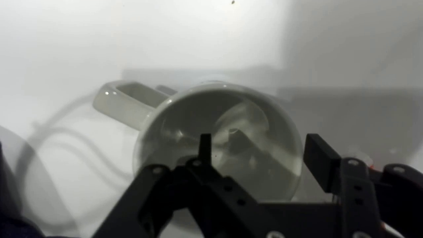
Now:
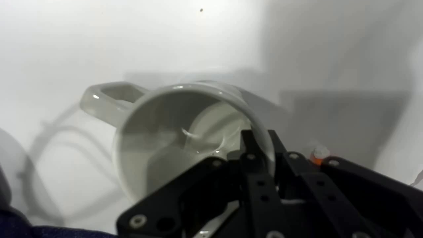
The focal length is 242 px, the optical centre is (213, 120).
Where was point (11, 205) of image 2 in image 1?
[23, 213]
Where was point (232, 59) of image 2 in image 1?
[252, 58]
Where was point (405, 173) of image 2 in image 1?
out of view
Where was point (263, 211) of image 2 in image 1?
on the gripper
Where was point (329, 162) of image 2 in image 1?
on the gripper
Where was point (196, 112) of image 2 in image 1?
[214, 115]
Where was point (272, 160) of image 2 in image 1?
on the gripper
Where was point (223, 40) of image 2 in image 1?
[242, 37]
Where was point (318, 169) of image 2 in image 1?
on the gripper
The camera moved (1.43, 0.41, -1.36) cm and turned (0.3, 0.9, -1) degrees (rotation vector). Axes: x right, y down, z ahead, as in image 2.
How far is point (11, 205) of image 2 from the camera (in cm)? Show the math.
Same point in image 1: (23, 213)
Lens distortion: small
Without the rotation = (23, 213) rotated by (-0.3, -0.9, 1) degrees = (15, 212)
Parallax in y = 212 - 205 = 7 px, too small to triangulate
Estimated depth: about 25.5 cm
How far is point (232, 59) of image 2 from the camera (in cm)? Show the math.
Same point in image 1: (252, 58)
Lens distortion: small
Without the rotation = (252, 58) rotated by (-0.3, -0.9, 1) degrees = (249, 60)
Parallax in x = 249 - 232 = 17 px
Pixels from centre = 249 - 213 = 36 px
Depth = (focal length * move right - pixels from centre * move ahead) / parallax = (242 * 1.43 - 36 * (-1.36)) / 17 = (346.06 - (-48.96)) / 17 = 395.02 / 17 = 23.2 cm
